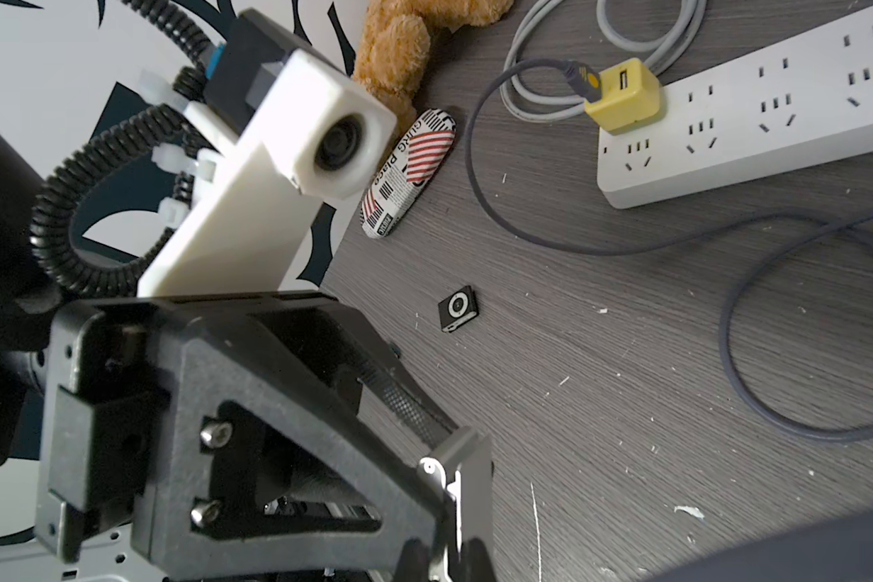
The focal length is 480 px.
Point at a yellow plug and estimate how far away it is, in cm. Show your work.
Pixel: (631, 92)
Endpoints: (609, 68), (634, 123)
Span in pixels = sqrt((634 - 609)^2 + (123 - 68)^2) = 60 px
Real span ≈ 3.9 cm
Depth = focal length * real span / span in pixels = 480 * 3.9 / 60 = 31.2 cm
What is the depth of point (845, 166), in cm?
28.0
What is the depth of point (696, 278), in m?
0.319
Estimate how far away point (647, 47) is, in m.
0.374
